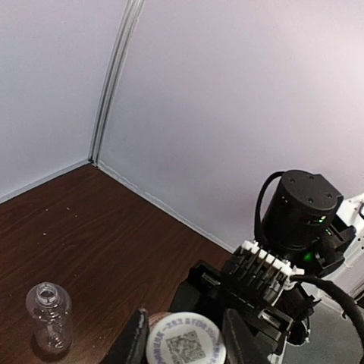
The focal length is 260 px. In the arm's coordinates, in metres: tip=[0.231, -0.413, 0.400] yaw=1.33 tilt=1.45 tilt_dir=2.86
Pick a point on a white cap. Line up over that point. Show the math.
White cap: at (186, 343)
Spot straight below the gripper: (185, 321)
Gap right in the picture ≈ 0.000 m
Gap up in the picture ≈ -0.011 m
Picture right, in the arm's axes = (cos(yaw), sin(yaw)) = (cos(1.33), sin(1.33)) = (0.238, 0.971)
Picture up, in the arm's axes = (-sin(yaw), cos(yaw)) = (-0.971, 0.238)
Move = gap right × picture right + gap up × picture up = 0.000 × (0.238, 0.971) + (-0.011) × (-0.971, 0.238) = (0.011, -0.003) m
Goal = tip + move = (0.231, -0.413) + (0.011, -0.003) = (0.242, -0.416) m
Distance to move = √(0.011² + (-0.003)²) = 0.011 m
Lined up to begin with (within 0.02 m)? 0.011 < 0.02, so yes
